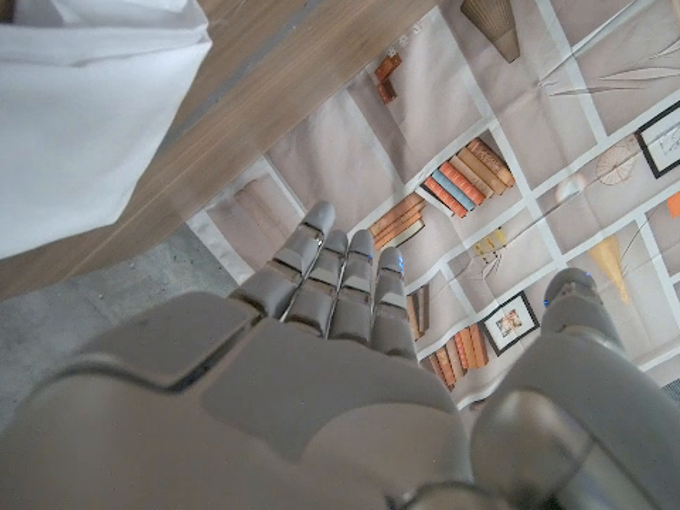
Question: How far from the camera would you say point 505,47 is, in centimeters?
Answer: Depth: 51.0 centimeters.

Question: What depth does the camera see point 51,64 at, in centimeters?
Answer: I'd estimate 15.6 centimeters.

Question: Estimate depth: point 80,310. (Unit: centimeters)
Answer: I'd say 48.3 centimeters.

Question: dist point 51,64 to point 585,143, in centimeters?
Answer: ~68.7 centimeters

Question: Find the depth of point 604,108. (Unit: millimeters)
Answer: I'd say 507 millimeters.

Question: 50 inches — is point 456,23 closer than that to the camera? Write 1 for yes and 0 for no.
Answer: 1

